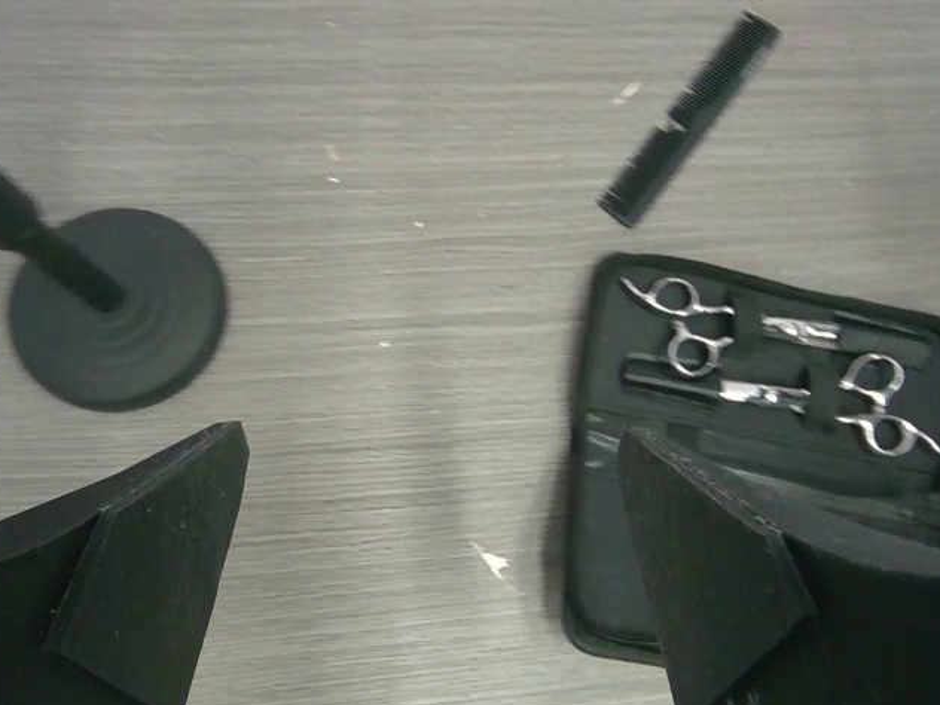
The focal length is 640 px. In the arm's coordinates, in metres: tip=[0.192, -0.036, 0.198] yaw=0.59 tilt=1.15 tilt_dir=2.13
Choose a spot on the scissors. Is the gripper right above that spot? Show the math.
Scissors: pixel (815, 333)
Going straight down, the gripper lands at: (408, 492)
Error right in the picture ≈ 0.226 m
Error up in the picture ≈ 0.087 m
Picture right, in the arm's axes = (cos(yaw), sin(yaw)) = (cos(0.59), sin(0.59)) = (0.831, 0.556)
Picture up, in the arm's axes = (-sin(yaw), cos(yaw)) = (-0.556, 0.831)
Move = error right · picture right + error up · picture up = 0.226 · (0.831, 0.556) + 0.087 · (-0.556, 0.831) = (0.139, 0.198) m
New position = tip + move = (0.192, -0.036) + (0.139, 0.198) = (0.331, 0.162) m
Length of the move = √(0.139² + 0.198²) = 0.242 m
Lined up (within 0.02 m)? 0.242 ≥ 0.02, so no
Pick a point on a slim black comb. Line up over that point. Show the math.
Slim black comb: pixel (649, 170)
Going straight down, the gripper lands at: (408, 492)
Error right in the picture ≈ 0.142 m
Error up in the picture ≈ 0.191 m
Picture right, in the arm's axes = (cos(yaw), sin(yaw)) = (cos(0.59), sin(0.59)) = (0.831, 0.556)
Picture up, in the arm's axes = (-sin(yaw), cos(yaw)) = (-0.556, 0.831)
Move = error right · picture right + error up · picture up = 0.142 · (0.831, 0.556) + 0.191 · (-0.556, 0.831) = (0.012, 0.238) m
New position = tip + move = (0.192, -0.036) + (0.012, 0.238) = (0.204, 0.202) m
Length of the move = √(0.012² + 0.238²) = 0.238 m
Lined up to begin with (within 0.02 m)? 0.238 ≥ 0.02, so no
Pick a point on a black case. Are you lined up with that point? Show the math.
Black case: pixel (797, 452)
Going straight down, the gripper lands at: (408, 492)
Error right in the picture ≈ 0.211 m
Error up in the picture ≈ 0.021 m
Picture right, in the arm's axes = (cos(yaw), sin(yaw)) = (cos(0.59), sin(0.59)) = (0.831, 0.556)
Picture up, in the arm's axes = (-sin(yaw), cos(yaw)) = (-0.556, 0.831)
Move = error right · picture right + error up · picture up = 0.211 · (0.831, 0.556) + 0.021 · (-0.556, 0.831) = (0.164, 0.135) m
New position = tip + move = (0.192, -0.036) + (0.164, 0.135) = (0.356, 0.099) m
Length of the move = √(0.164² + 0.135²) = 0.212 m
Lined up (within 0.02 m)? 0.212 ≥ 0.02, so no
